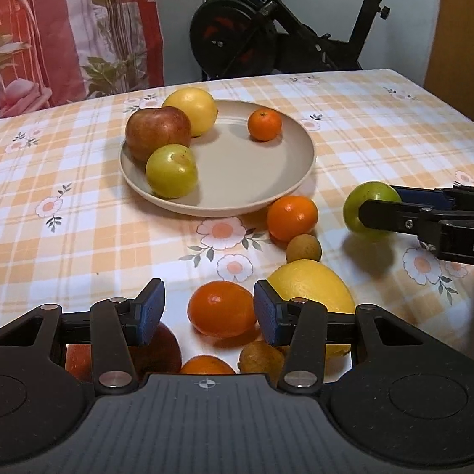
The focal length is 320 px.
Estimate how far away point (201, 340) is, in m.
0.20
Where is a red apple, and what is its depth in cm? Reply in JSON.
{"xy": [152, 129], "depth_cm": 28.0}
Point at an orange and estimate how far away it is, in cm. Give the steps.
Location: (294, 214)
Edge pixels: (267, 227), (316, 206)
Span in pixels = sqrt((316 - 267)^2 + (227 - 206)^2) = 53 px
Actual span ≈ 4.2 cm
Depth = focal length * actual span / span in pixels = 320 * 4.2 / 53 = 25.4 cm
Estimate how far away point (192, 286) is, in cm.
22.6
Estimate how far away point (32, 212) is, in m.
0.29
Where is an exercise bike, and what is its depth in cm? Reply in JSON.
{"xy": [236, 40], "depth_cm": 127.7}
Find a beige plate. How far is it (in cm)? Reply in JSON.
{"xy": [243, 175], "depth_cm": 30.8}
